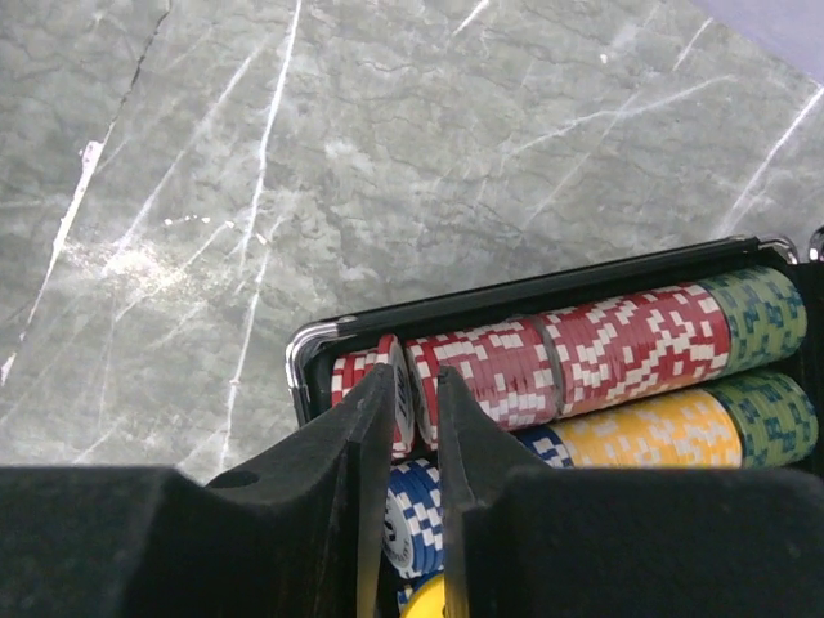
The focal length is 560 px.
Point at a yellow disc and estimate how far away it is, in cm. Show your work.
Pixel: (668, 430)
Opposite edges: (551, 428), (734, 428)
Size in the image = 734 - 551 = 183 px
Actual size ≈ 7.0 cm
Distance = focal length * actual size / size in the image = 560 * 7.0 / 183 = 21.4 cm
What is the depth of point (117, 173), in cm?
20.1
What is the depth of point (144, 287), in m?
0.205
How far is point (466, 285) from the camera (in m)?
0.233
